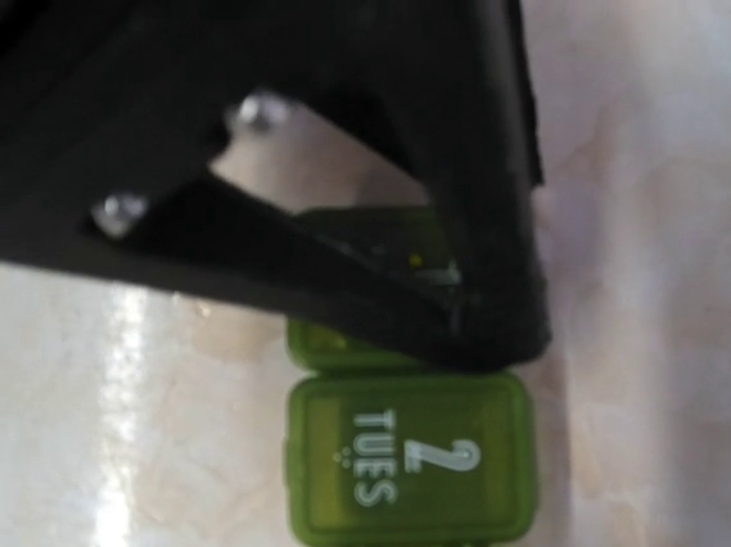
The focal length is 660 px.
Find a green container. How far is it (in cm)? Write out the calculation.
Position in the image: (418, 459)
Edge pixels: (286, 465), (533, 458)
Size in the image = √((533 − 286)² + (465 − 458)²) = 247 px
True size ≈ 4.1 cm
Depth = focal length × true size ÷ size in the image = 660 × 4.1 ÷ 247 = 11.0 cm
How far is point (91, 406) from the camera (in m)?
0.128
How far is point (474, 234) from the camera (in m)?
0.074
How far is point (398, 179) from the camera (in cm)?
14.0
